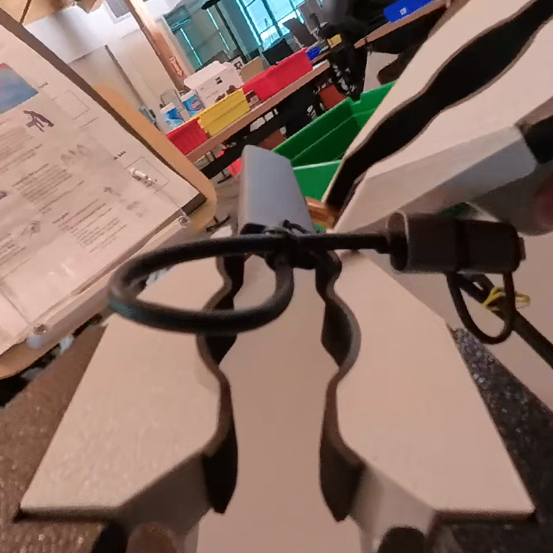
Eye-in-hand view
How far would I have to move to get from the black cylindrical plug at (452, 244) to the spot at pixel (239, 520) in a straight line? About 22.4 cm.
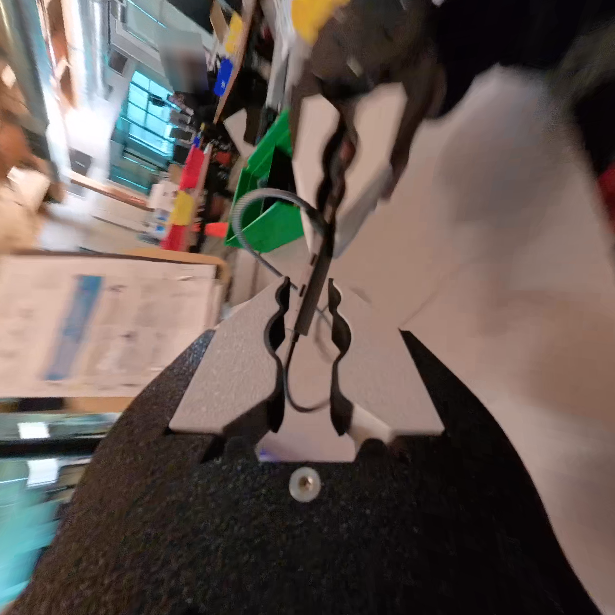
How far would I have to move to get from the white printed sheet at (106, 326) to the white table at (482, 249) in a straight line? About 62.2 cm.
